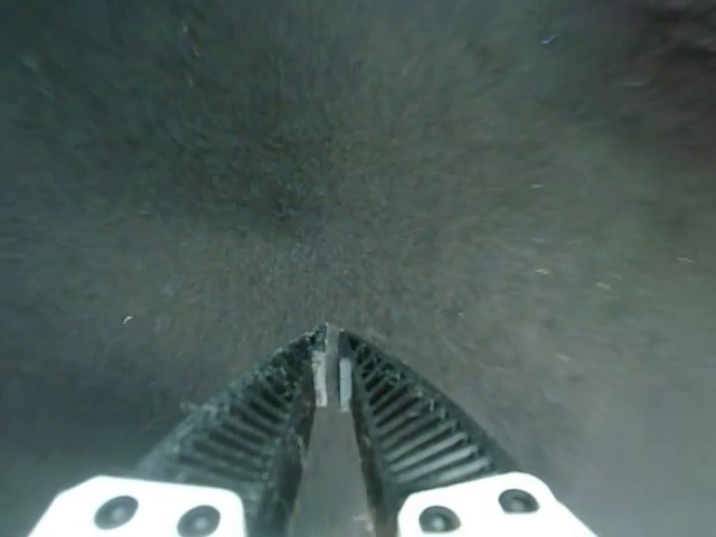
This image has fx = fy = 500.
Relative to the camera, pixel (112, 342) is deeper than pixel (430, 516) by 8.6 cm.
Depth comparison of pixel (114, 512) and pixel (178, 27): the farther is pixel (178, 27).
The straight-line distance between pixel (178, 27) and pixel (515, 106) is 9.9 cm.
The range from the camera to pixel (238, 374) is 16.5 cm.
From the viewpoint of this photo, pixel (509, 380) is 17.1 cm away.
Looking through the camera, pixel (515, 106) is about 15.2 cm away.
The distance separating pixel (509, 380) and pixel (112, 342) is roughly 13.0 cm.
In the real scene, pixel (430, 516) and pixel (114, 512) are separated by 4.6 cm, point to point.
